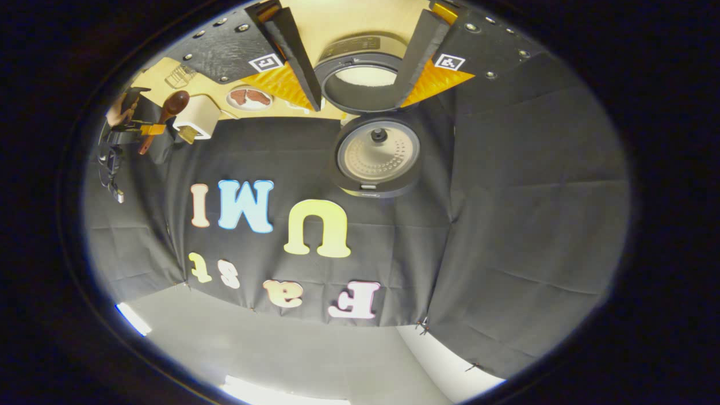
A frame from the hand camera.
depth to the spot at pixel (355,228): 95.1 cm
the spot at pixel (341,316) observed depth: 103.0 cm
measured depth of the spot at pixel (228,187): 83.1 cm
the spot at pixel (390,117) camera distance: 46.5 cm
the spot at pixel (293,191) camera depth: 89.2 cm
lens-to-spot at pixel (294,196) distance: 89.5 cm
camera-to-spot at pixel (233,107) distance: 58.7 cm
